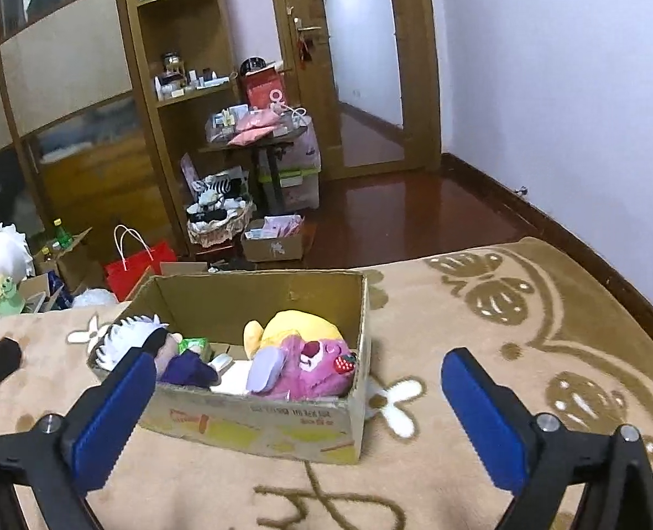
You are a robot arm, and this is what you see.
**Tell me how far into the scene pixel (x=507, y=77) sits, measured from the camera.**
~125.9 centimetres.

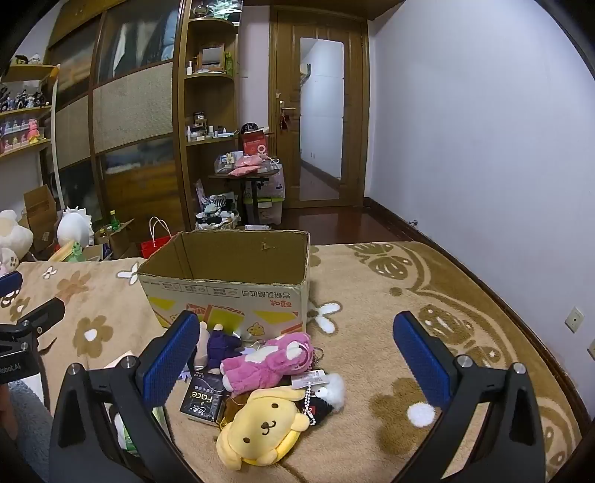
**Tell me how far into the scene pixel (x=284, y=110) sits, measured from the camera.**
~169.3 centimetres.

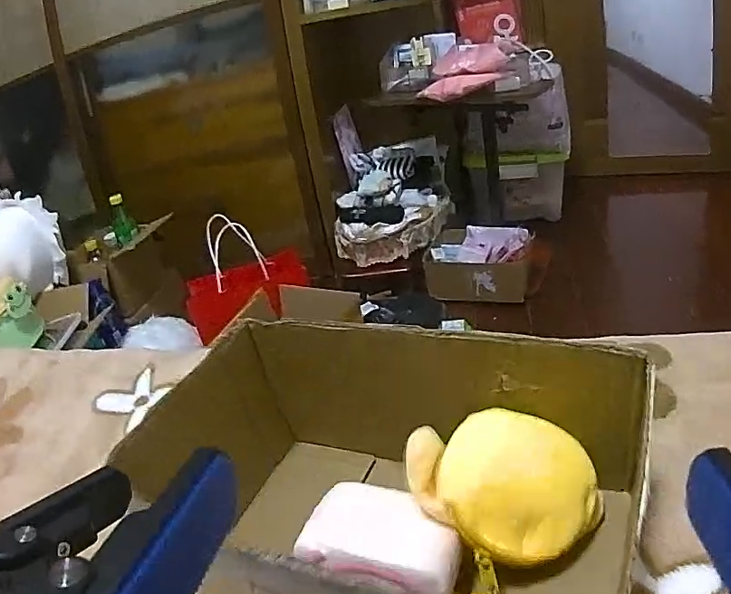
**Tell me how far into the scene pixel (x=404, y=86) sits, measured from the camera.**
~123.4 centimetres.

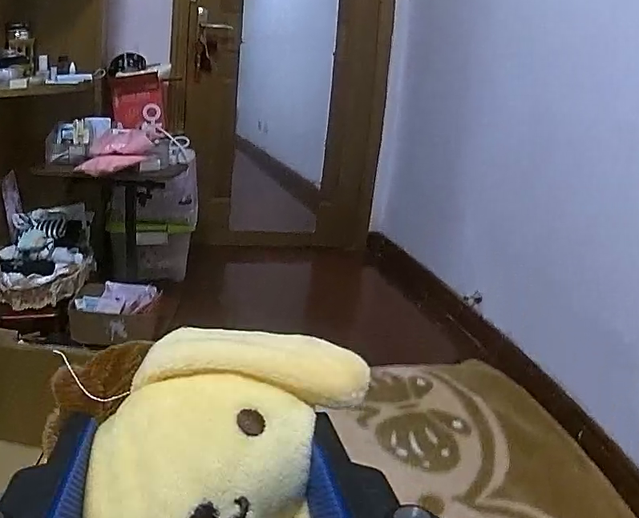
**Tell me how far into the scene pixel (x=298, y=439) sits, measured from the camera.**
~10.4 centimetres.

